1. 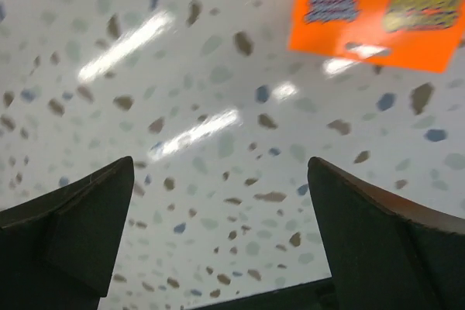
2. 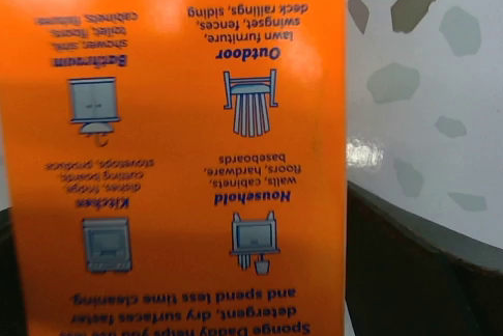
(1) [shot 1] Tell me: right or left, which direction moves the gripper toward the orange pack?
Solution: right
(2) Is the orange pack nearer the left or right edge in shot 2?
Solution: left
